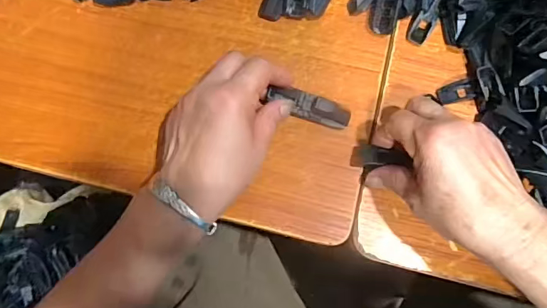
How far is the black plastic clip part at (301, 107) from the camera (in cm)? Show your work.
Edge pixels: (265, 93), (349, 119)
True span: about 7.6 cm
Span in the image = sqrt((349 - 265)^2 + (119 - 93)^2) = 88 px
Focal length: about 440 px
Distance from the camera = focal length * true span / span in the image = 440 * 7.6 / 88 = 38.0 cm
